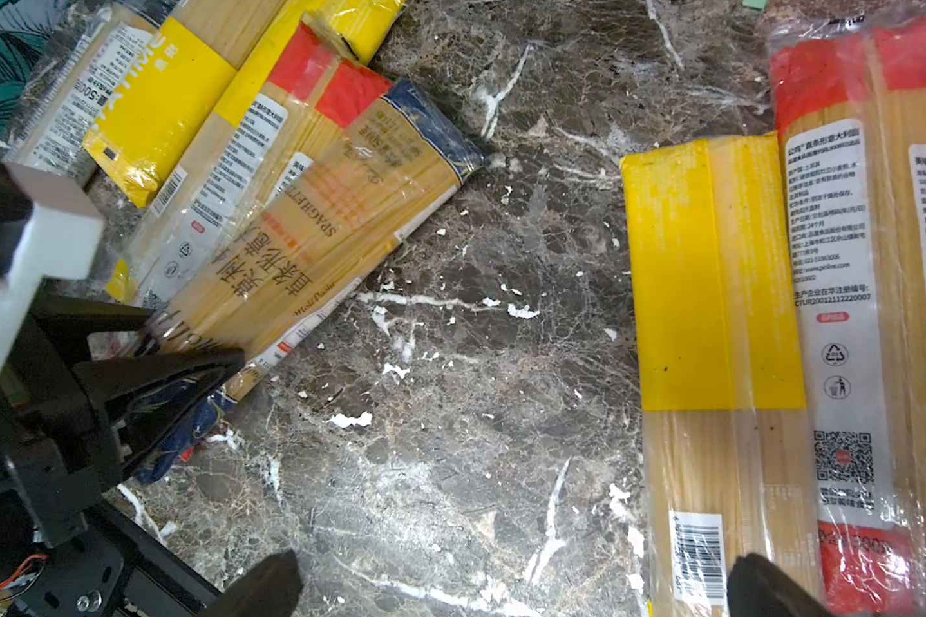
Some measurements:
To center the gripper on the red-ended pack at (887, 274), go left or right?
Right.
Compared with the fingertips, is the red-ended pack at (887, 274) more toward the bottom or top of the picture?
Top.
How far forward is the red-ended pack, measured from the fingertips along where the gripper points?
135 mm.
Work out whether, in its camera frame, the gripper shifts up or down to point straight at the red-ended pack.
Up.
